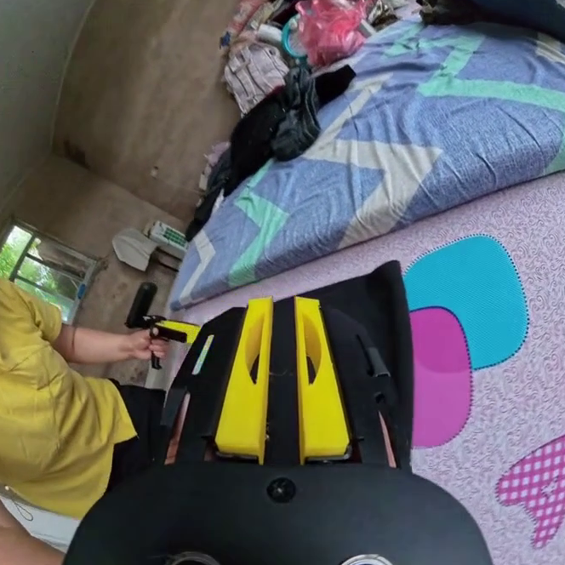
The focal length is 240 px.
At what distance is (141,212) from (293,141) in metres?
3.182

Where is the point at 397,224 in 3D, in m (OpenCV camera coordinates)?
(0.162, -0.085, 0.315)

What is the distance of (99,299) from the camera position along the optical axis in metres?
2.360

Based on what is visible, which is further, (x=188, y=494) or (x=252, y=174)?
(x=252, y=174)

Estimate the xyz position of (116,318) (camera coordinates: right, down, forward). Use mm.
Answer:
(-1980, 392, 2431)

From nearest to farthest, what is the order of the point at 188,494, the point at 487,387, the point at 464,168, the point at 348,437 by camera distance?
the point at 188,494 → the point at 348,437 → the point at 487,387 → the point at 464,168

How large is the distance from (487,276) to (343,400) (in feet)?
0.862

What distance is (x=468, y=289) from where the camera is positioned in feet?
0.745

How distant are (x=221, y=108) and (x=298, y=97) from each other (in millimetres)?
2035

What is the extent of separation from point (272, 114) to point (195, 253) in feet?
1.651

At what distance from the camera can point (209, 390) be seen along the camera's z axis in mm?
71

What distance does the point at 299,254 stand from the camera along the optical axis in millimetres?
417

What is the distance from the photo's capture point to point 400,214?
0.299 m

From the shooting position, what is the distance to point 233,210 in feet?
2.243

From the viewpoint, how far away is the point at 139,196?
2987 millimetres

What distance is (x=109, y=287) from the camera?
2472mm

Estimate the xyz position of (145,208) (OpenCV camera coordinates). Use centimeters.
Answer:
(-191.9, -107.9, 299.1)

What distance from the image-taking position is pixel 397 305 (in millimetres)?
274

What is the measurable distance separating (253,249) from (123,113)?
3.028 metres

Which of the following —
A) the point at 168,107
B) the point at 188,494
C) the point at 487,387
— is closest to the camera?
the point at 188,494

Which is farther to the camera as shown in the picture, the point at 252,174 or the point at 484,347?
the point at 252,174

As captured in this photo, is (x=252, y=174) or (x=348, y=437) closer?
(x=348, y=437)

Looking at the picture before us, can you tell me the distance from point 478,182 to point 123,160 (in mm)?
3577
